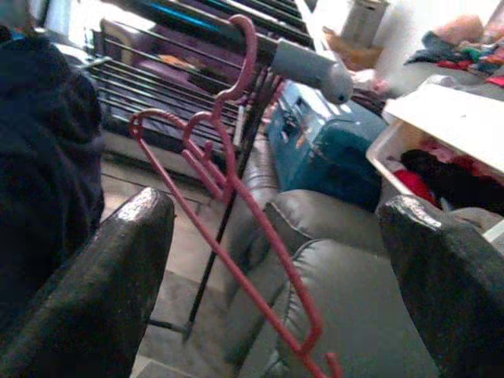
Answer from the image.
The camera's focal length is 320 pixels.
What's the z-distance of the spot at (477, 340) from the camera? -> 6.3 cm
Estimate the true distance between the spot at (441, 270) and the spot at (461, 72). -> 118.6 cm
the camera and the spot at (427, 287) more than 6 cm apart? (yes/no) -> Yes
